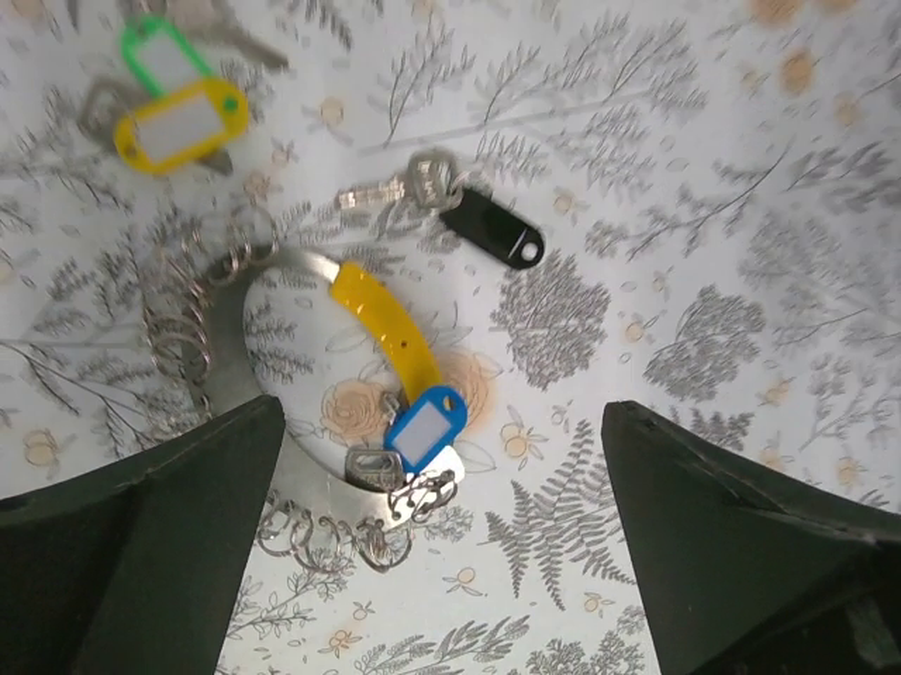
In real life, the yellow-tagged key seen at [189, 123] is about 4.9cm long.
Lengthwise, the black-tagged key seen at [480, 221] comes in at around 4.4cm.
The blue-tagged key seen at [437, 418] is roughly 2.1cm across.
Seen from the camera, the black-tagged key seen at [480, 221] lies at a depth of 23.3cm.
The black-tagged key seen at [480, 221] measures 1.9cm across.
